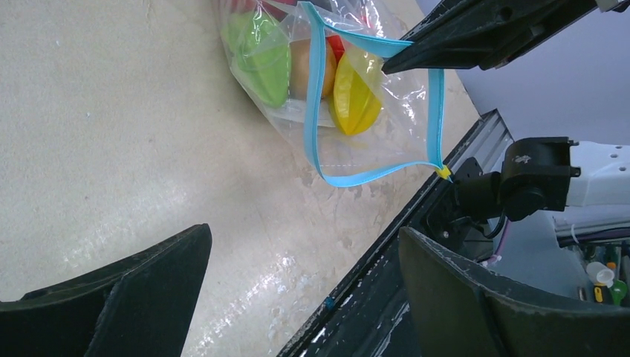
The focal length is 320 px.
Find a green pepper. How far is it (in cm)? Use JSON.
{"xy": [263, 63], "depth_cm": 27.3}
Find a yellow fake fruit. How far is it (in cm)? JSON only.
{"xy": [355, 103], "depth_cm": 31.7}
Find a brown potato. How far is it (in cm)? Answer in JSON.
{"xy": [300, 46], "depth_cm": 28.7}
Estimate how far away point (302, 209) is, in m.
0.323
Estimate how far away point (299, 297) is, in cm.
29.5
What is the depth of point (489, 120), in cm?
64.2
